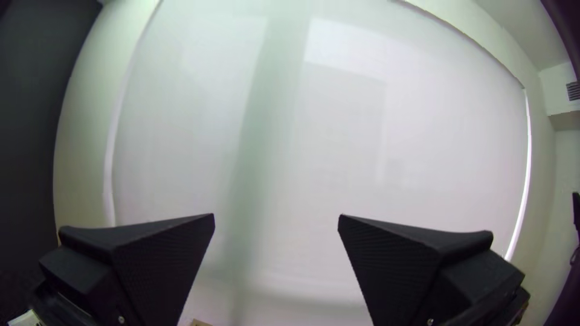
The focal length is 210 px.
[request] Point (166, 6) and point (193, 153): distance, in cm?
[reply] About 64.5 cm.
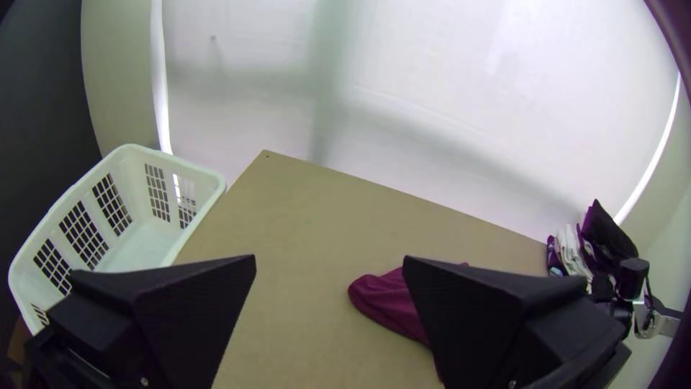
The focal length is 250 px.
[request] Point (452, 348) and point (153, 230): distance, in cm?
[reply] About 83.9 cm.
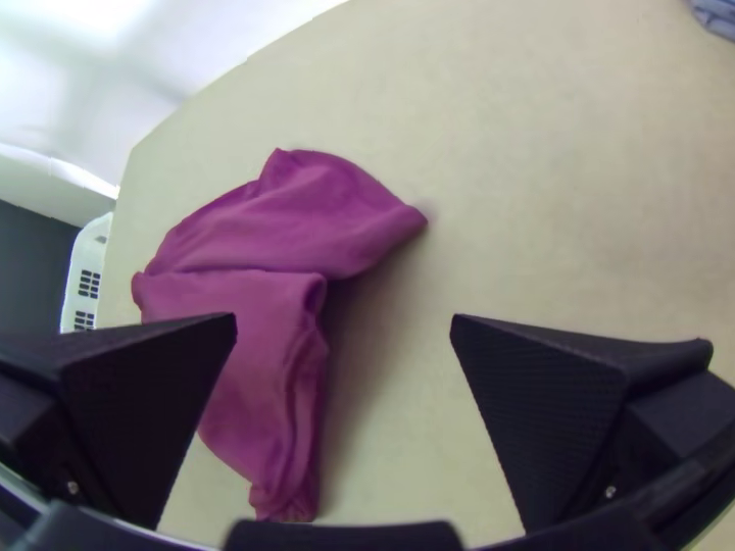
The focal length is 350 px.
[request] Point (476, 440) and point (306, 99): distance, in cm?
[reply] About 29.5 cm.
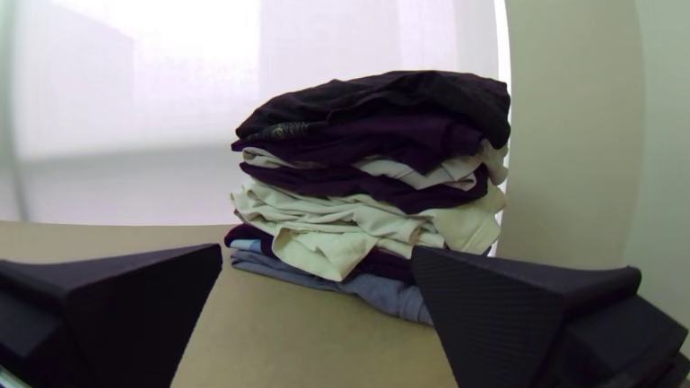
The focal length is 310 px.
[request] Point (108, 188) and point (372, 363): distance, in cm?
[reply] About 64.1 cm.
